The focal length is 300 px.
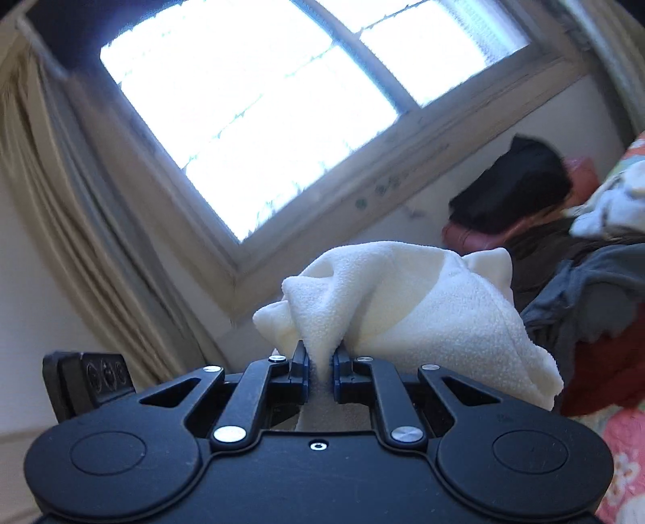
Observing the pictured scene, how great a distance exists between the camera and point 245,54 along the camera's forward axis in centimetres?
82.6

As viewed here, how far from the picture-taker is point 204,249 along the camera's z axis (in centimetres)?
91.3

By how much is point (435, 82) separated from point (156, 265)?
1212mm

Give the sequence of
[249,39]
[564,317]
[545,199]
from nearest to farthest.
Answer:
[564,317] → [545,199] → [249,39]

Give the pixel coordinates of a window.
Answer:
[258,105]

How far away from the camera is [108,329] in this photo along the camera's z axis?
829mm

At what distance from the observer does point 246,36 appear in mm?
802

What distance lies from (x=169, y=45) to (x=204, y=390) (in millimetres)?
1328

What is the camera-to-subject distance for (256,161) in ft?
3.086

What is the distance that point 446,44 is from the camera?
2.781 feet

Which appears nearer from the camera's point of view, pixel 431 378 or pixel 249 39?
pixel 431 378

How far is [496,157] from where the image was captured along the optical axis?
0.773 meters

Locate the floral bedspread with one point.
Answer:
(621,452)

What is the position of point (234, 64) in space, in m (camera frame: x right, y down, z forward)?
(-0.296, -0.768, 0.838)

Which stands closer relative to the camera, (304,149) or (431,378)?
(431,378)

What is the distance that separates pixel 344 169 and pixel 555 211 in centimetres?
59.5

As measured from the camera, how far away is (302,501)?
0.040m

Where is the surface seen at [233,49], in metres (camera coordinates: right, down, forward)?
(-0.302, -0.833, 0.820)

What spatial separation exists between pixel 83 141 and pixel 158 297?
685 mm
